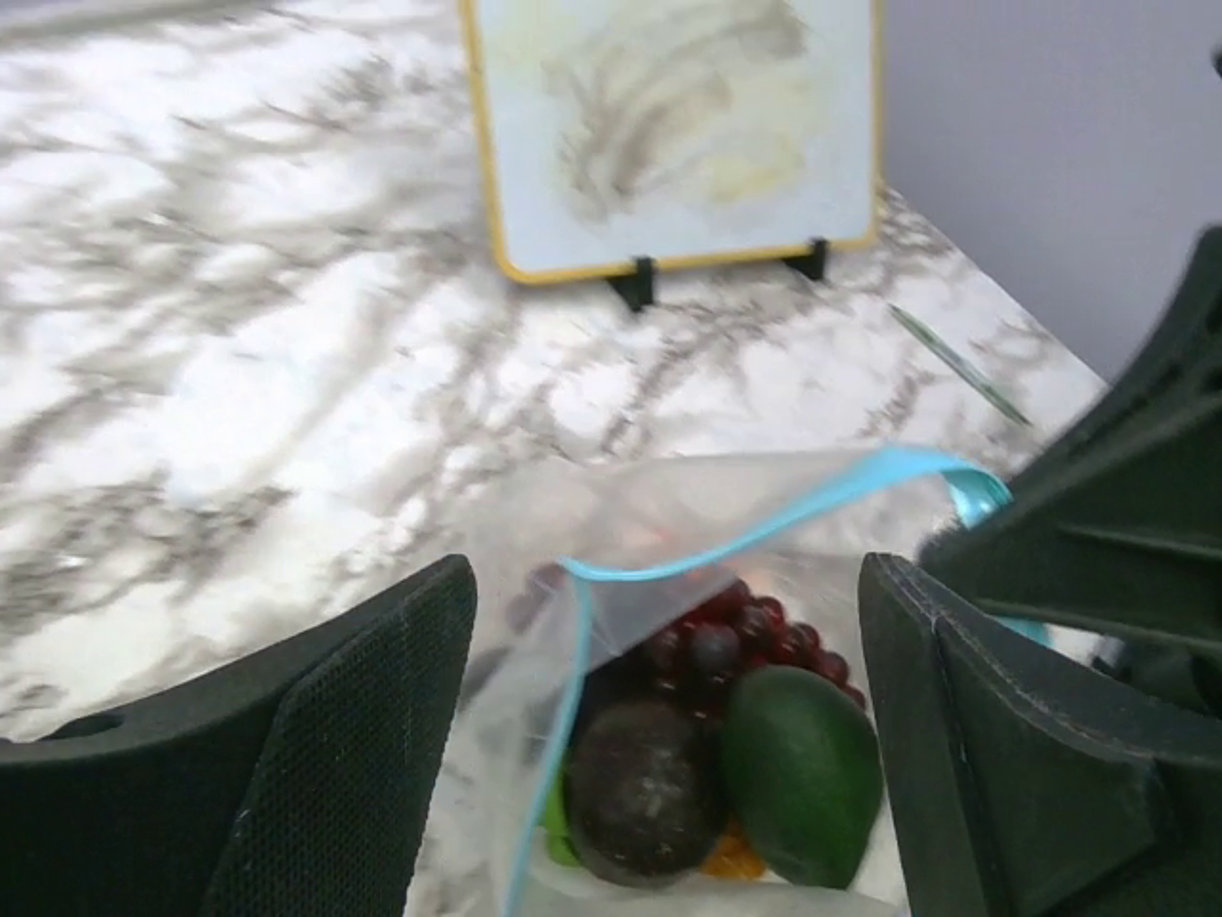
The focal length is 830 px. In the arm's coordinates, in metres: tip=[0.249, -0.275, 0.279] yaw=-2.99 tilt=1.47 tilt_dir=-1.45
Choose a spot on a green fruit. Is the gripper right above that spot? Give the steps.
Green fruit: pixel (802, 772)
Going straight down, the gripper lands at: (482, 833)
Error right in the image ≈ 0.083 m
Error up in the image ≈ -0.002 m
Image right, in the arm's axes = (cos(yaw), sin(yaw)) = (cos(-2.99), sin(-2.99)) = (-0.989, -0.151)
Image up, in the arm's axes = (-sin(yaw), cos(yaw)) = (0.151, -0.989)
Move = error right × image right + error up × image up = 0.083 × (-0.989, -0.151) + (-0.002) × (0.151, -0.989) = (-0.082, -0.011) m
Target = tip + move = (0.249, -0.275) + (-0.082, -0.011) = (0.167, -0.286) m
Distance to move = √((-0.082)² + (-0.011)²) = 0.083 m
Lined up (within 0.02 m)? 0.083 ≥ 0.02, so no
